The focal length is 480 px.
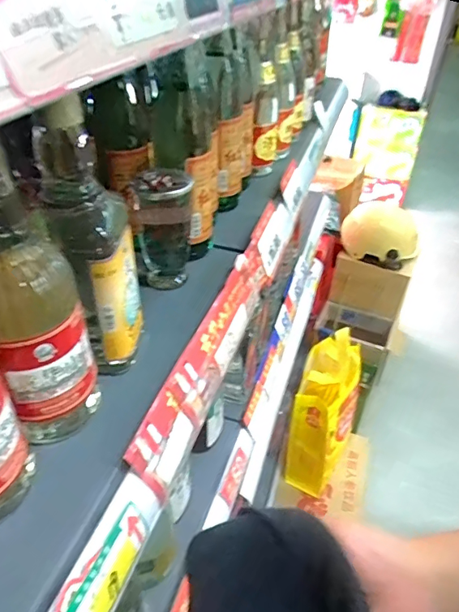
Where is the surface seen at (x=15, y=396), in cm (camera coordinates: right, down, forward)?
(-14.4, 6.1, 32.6)

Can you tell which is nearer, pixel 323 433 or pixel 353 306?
pixel 323 433

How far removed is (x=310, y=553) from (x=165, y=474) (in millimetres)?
119

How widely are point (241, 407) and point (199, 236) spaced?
1.168ft

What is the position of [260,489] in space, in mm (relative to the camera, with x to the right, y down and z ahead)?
(82, 480, 1273)

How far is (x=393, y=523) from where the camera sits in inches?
57.94

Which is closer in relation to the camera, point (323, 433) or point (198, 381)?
point (198, 381)

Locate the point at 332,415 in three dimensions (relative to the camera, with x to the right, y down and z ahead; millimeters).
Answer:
(261, 277, 1221)

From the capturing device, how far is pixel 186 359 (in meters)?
0.417

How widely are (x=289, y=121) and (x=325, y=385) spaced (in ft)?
2.333

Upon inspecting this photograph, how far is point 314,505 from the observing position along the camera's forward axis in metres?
1.386

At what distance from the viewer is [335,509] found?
136.9 centimetres

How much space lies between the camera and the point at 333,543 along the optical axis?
0.309 m

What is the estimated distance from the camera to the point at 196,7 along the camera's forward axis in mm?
249

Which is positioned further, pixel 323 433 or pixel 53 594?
pixel 323 433

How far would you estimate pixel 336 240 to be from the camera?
1.731 metres

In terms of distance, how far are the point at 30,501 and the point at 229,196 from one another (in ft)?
1.481

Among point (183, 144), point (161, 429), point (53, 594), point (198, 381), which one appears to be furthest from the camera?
point (183, 144)

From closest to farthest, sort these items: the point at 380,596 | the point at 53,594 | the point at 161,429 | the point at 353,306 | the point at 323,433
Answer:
the point at 53,594 → the point at 380,596 → the point at 161,429 → the point at 323,433 → the point at 353,306

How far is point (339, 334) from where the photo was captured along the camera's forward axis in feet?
4.449

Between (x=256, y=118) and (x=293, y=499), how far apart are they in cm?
107.5

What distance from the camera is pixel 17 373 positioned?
0.314 metres
